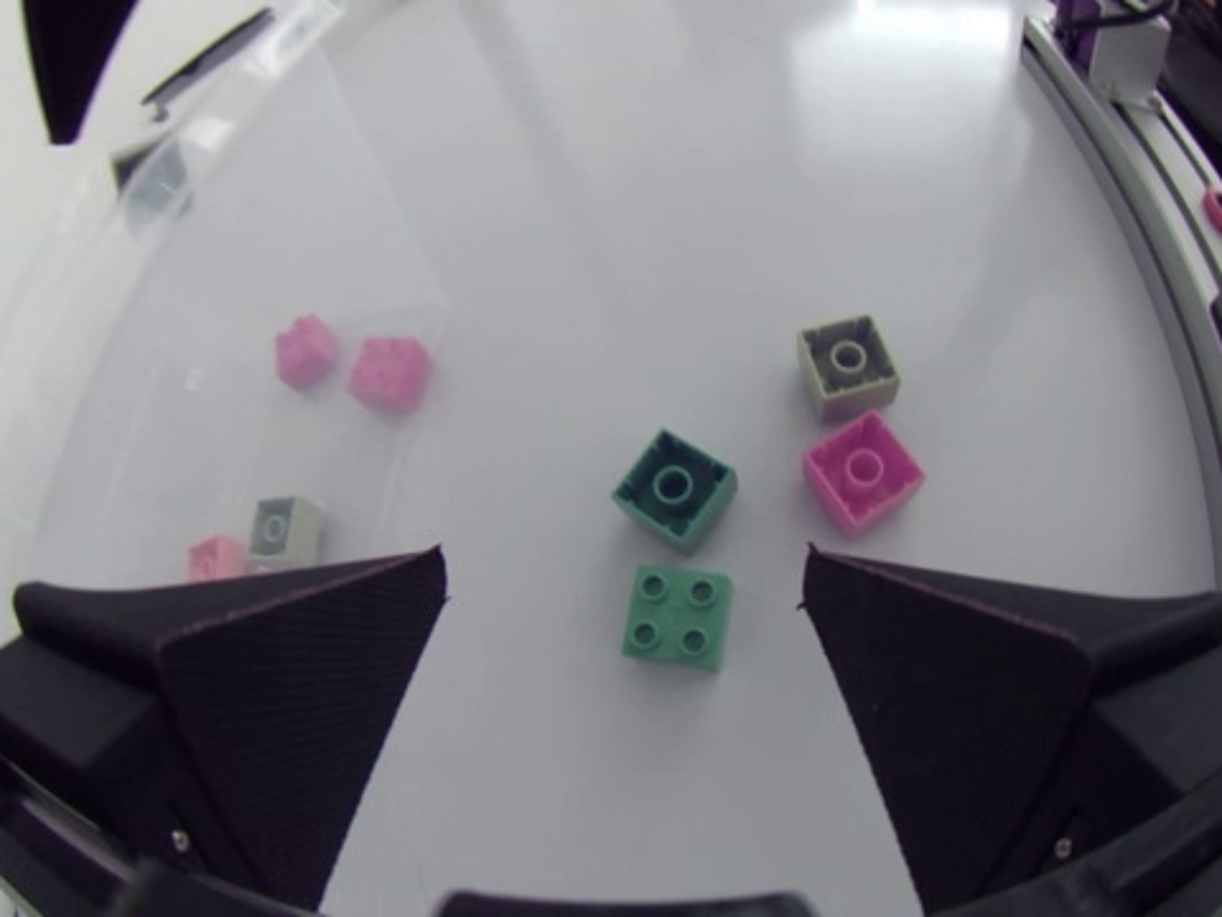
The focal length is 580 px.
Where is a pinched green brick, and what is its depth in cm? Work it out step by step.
Location: (678, 597)
Opposite edges: (631, 608), (724, 623)
Apparent span = √((724 − 631)² + (623 − 608)²) = 94 px
Physical span ≈ 3.1 cm
Depth = focal length × physical span ÷ apparent span = 580 × 3.1 ÷ 94 = 19.1 cm
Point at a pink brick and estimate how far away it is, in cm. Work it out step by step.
Location: (395, 365)
Opposite edges: (378, 408), (402, 337)
Apparent span = √((402 − 378)² + (408 − 337)²) = 75 px
Physical span ≈ 3.5 cm
Depth = focal length × physical span ÷ apparent span = 580 × 3.5 ÷ 75 = 27.1 cm
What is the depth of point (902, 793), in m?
0.070
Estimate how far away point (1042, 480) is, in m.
0.179
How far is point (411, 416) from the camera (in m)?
0.268
